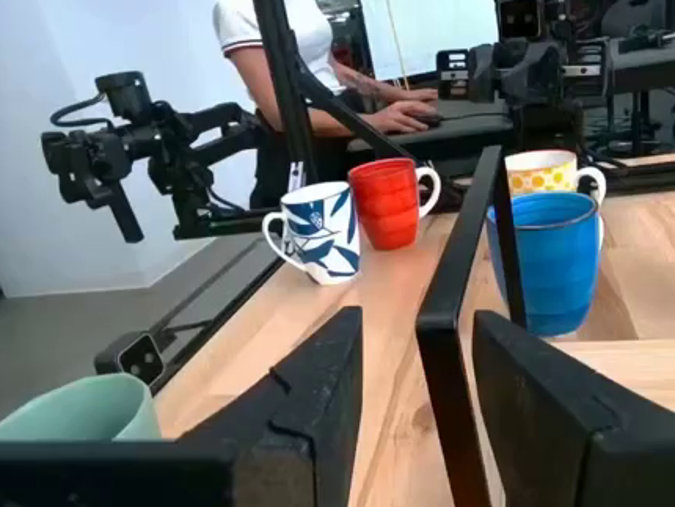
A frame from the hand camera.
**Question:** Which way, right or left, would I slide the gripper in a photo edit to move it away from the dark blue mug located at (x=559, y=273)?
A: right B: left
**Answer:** B

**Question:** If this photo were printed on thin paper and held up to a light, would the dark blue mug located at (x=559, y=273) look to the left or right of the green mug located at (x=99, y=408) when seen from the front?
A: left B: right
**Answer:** B

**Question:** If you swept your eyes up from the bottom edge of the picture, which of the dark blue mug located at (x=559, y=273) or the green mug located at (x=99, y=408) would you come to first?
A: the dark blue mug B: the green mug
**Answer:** B

